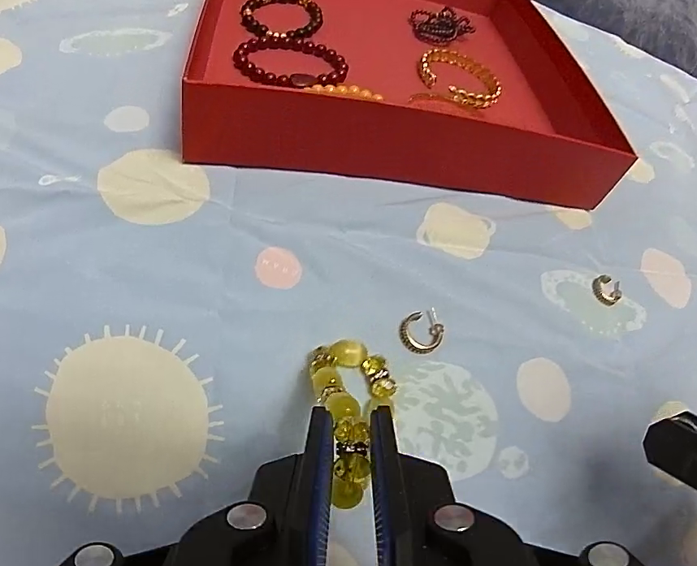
Is the spot at pixel 593,271 less than 30 cm out from the lens? Answer: Yep.
Give me the range from the camera to the spot at pixel 197,230. Answer: 20.5 cm.
depth from camera for the spot at pixel 564,526 Answer: 17.4 cm.
Checking: how far is the spot at pixel 389,131 from my camera right now? Answer: 21.8 cm.
Tell which is farther away: the spot at pixel 442,446 or the spot at pixel 574,376. Answer: The spot at pixel 574,376.
Camera distance of the spot at pixel 341,292? Answer: 20.7 cm.
